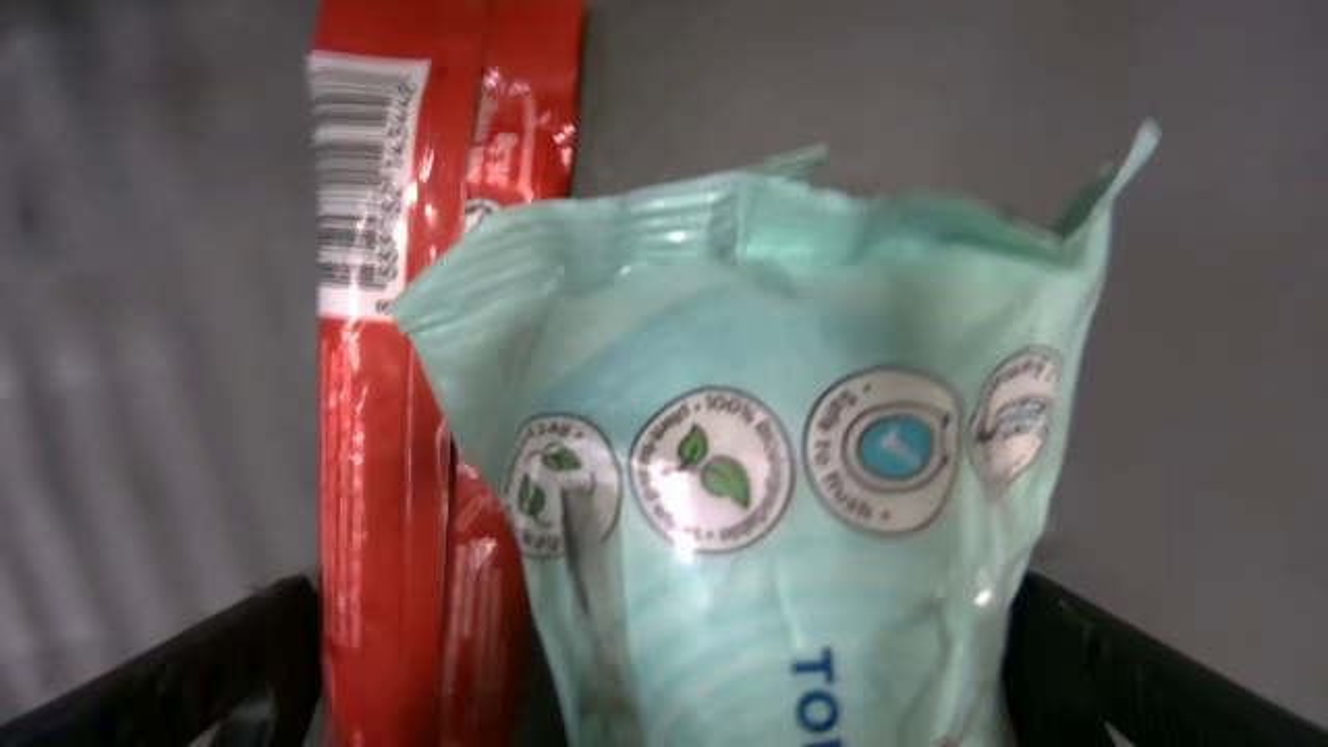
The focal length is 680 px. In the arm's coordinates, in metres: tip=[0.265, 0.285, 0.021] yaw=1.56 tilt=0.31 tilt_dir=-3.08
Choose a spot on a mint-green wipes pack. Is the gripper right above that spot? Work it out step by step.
Mint-green wipes pack: at (750, 360)
Going straight down, the gripper lands at: (661, 579)
Error right in the picture ≈ 0.011 m
Error up in the picture ≈ 0.038 m
Picture right, in the arm's axes = (cos(yaw), sin(yaw)) = (cos(1.56), sin(1.56)) = (0.011, 1.000)
Picture up, in the arm's axes = (-sin(yaw), cos(yaw)) = (-1.000, 0.011)
Move = error right × picture right + error up × picture up = 0.011 × (0.011, 1.000) + 0.038 × (-1.000, 0.011) = (-0.038, 0.011) m
Target = tip + move = (0.265, 0.285) + (-0.038, 0.011) = (0.227, 0.296) m
Length of the move = √((-0.038)² + 0.011²) = 0.040 m
Lined up (within 0.02 m)? 0.040 ≥ 0.02, so no
